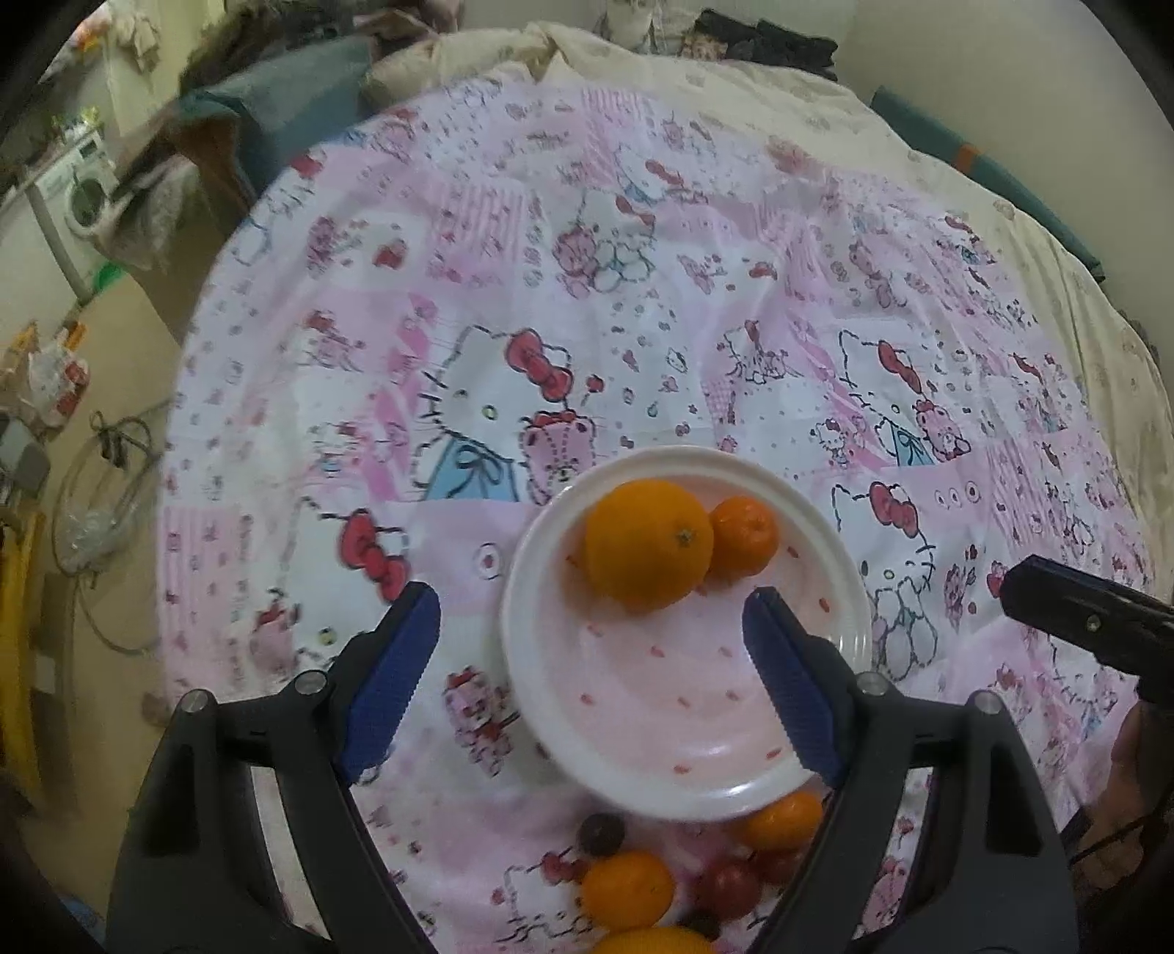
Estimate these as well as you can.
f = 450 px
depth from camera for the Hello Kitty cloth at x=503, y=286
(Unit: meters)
0.323 m
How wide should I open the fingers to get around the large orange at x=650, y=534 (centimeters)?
6.2 cm
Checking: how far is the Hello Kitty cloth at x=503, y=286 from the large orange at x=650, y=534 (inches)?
9.1 in
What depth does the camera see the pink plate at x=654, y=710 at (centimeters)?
20.1 cm
